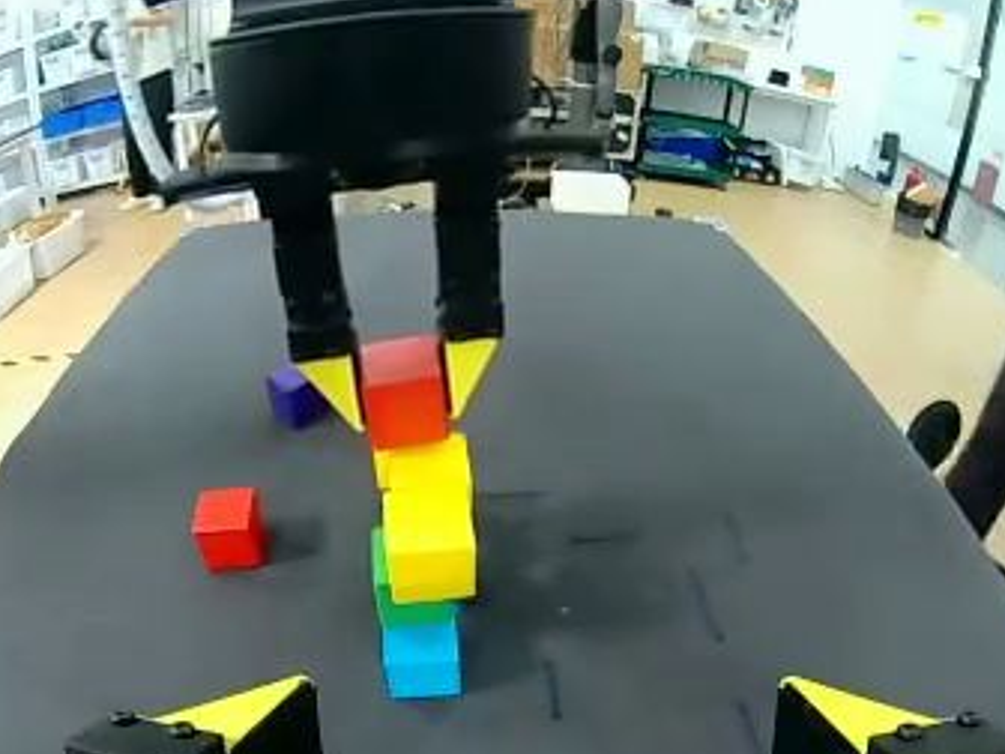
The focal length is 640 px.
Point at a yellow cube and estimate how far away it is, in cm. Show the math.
Position in the image: (426, 525)
Edges: (429, 492), (429, 599)
Apparent size = 599 − 492 = 107 px
Physical size ≈ 3.8 cm
Distance = focal length × physical size / apparent size = 640 × 3.8 / 107 = 22.7 cm
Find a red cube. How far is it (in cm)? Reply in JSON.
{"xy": [228, 525], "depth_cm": 27.5}
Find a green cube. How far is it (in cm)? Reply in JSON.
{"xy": [393, 614], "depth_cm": 23.8}
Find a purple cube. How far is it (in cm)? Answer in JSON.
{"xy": [300, 405], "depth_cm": 37.5}
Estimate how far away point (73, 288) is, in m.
2.139
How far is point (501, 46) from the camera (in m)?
0.101
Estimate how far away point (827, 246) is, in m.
3.091
